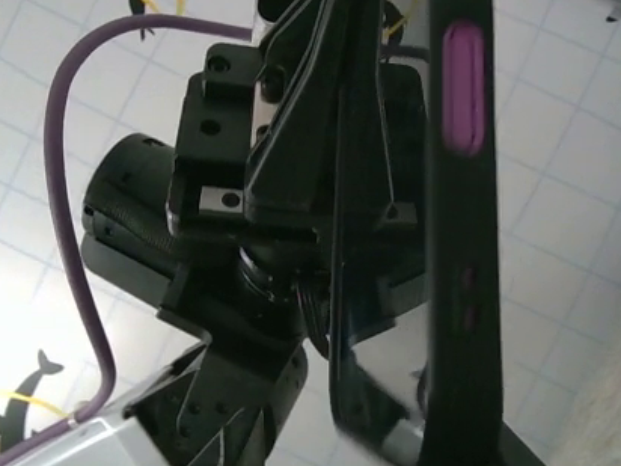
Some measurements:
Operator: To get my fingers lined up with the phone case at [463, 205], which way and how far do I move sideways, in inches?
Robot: right: 0.5
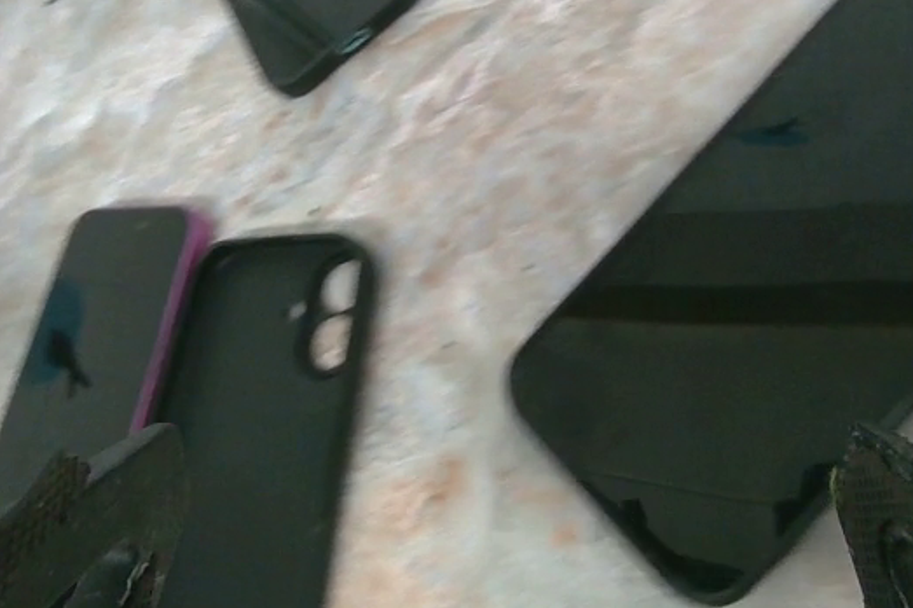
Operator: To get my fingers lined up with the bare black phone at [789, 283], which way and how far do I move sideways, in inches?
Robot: right: 2.5
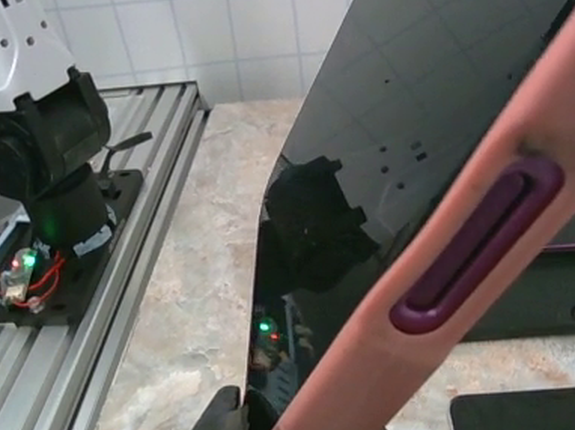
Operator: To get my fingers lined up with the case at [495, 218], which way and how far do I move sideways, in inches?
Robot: right: 0.7
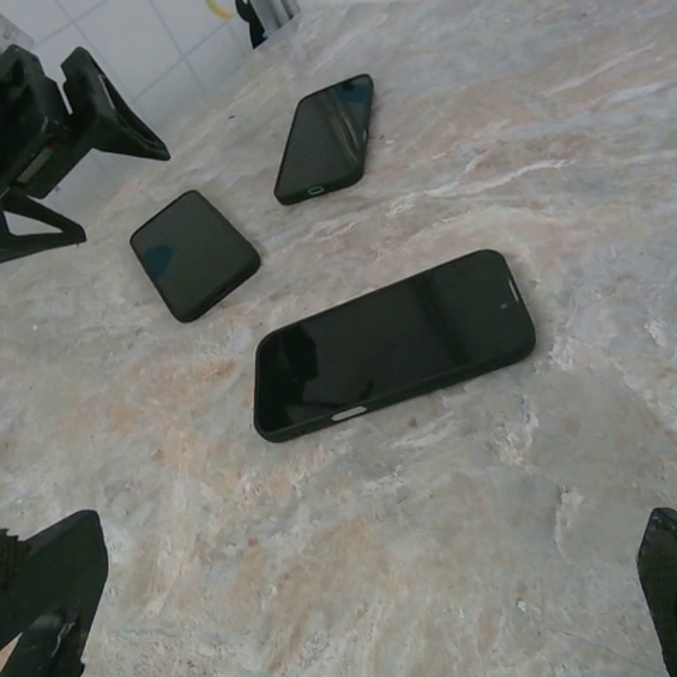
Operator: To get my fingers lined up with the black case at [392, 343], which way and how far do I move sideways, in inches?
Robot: right: 0.4
